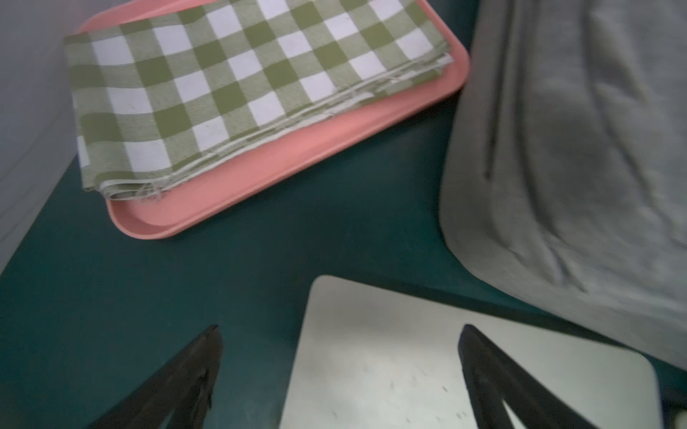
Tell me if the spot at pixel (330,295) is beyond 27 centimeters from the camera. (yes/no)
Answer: no
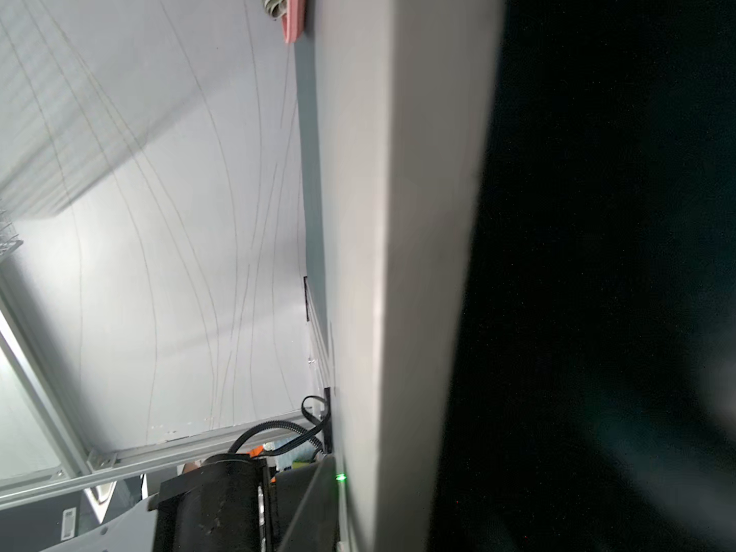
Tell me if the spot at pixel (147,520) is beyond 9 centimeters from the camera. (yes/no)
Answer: yes
